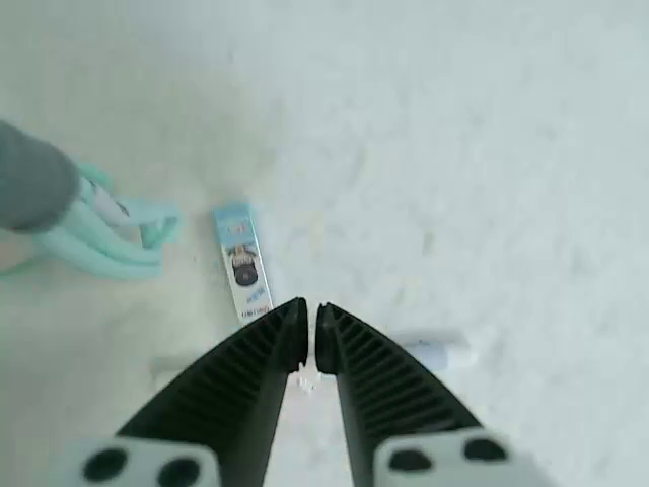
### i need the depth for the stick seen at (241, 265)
Along the camera's viewing axis, the stick seen at (241, 265) is 21.1 cm out.

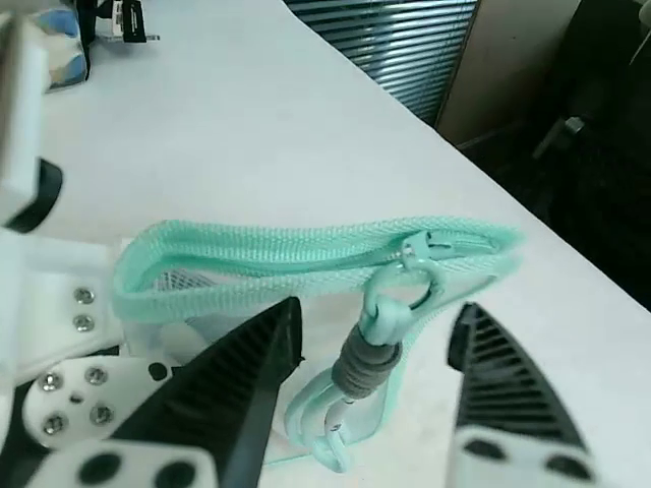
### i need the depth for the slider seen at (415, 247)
Along the camera's viewing axis, the slider seen at (415, 247) is 13.6 cm out.

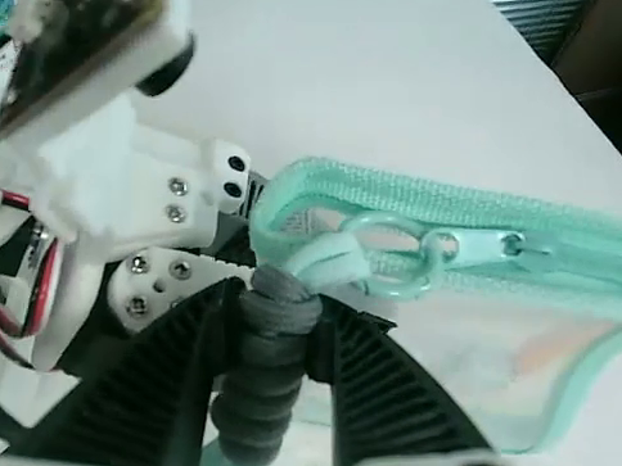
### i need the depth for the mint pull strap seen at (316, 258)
Along the camera's viewing axis, the mint pull strap seen at (316, 258) is 13.1 cm out.

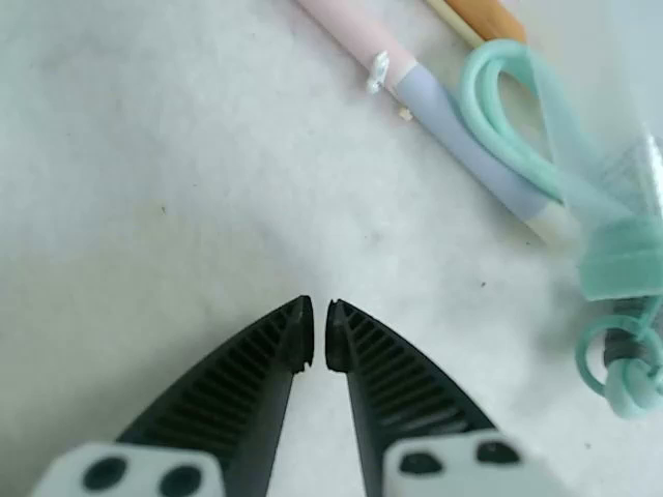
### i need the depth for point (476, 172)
Along the camera's viewing axis, point (476, 172) is 14.4 cm out.

